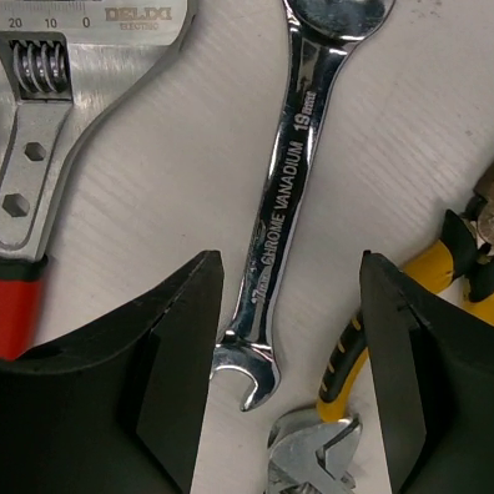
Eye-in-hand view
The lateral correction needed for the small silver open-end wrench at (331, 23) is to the right.
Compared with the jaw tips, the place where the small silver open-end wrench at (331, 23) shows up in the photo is higher.
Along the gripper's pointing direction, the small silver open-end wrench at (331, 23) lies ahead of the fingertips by 57 mm.
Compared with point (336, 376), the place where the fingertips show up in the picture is higher.
